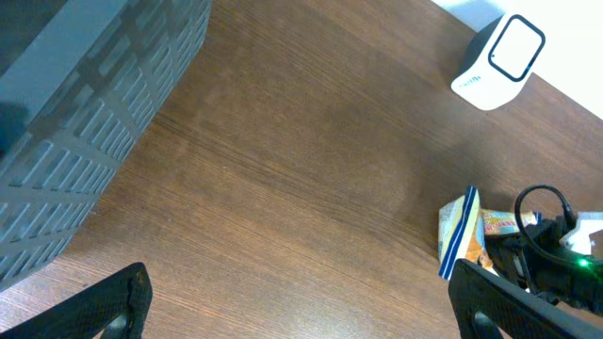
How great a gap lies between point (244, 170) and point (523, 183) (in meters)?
0.482

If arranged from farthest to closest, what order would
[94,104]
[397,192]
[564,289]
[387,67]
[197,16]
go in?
[387,67]
[397,192]
[564,289]
[197,16]
[94,104]

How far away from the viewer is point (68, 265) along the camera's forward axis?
331 millimetres

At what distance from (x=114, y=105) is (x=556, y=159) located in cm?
69.9

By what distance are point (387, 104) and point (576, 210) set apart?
0.419 m

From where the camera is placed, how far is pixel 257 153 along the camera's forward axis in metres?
0.407

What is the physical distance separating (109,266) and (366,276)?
1.047ft

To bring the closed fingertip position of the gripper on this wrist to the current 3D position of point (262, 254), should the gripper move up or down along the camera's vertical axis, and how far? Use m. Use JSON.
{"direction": "down", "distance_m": 0.074}

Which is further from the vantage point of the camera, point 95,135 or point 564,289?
point 564,289

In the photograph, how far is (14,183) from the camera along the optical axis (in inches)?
5.93

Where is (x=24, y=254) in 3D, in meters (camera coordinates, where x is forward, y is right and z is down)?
(0.214, -0.197, 0.060)

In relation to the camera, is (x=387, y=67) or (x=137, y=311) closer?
(x=137, y=311)

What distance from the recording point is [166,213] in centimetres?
36.6

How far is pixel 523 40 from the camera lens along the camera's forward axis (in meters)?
0.464

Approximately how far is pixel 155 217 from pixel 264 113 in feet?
0.621

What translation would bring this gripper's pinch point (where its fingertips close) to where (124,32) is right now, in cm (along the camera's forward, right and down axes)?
(7.3, -9.8, -11.0)

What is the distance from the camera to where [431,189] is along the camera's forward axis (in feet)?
1.560

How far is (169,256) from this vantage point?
360 mm

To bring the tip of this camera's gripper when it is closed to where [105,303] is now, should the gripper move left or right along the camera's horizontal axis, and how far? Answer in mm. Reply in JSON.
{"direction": "left", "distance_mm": 47}

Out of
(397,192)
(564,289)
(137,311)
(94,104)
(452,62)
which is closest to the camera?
(137,311)

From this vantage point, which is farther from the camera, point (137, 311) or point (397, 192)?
point (397, 192)

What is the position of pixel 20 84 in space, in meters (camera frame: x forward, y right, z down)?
(0.107, -0.099, -0.030)

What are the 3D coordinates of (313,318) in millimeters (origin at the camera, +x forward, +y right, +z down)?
(396, 14, 193)

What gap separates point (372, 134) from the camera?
46.2cm

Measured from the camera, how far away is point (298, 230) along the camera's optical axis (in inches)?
16.04

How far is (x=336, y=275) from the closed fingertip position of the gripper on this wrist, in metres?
0.339

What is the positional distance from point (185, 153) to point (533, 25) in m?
0.545
